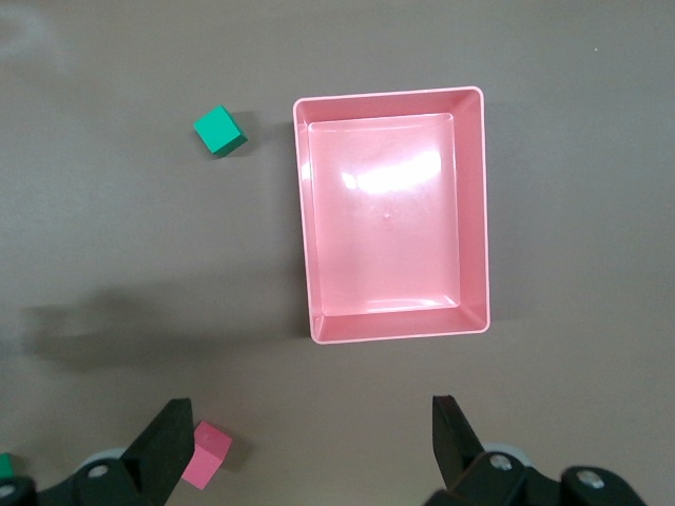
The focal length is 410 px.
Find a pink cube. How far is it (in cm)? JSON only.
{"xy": [212, 443], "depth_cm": 63.4}
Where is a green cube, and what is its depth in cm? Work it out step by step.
Pixel: (218, 131)
Edge pixels: (206, 114), (232, 150)
Size in the image = √((232 − 206)² + (150 − 114)²) = 44 px
Real size ≈ 5.9 cm
Distance from the camera = focal length × real size ÷ size in the image = 410 × 5.9 ÷ 44 = 55.0 cm
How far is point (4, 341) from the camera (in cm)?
65.6
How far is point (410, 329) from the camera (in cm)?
57.3
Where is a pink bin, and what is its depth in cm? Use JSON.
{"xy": [392, 162], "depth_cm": 61.8}
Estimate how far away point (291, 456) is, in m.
0.678
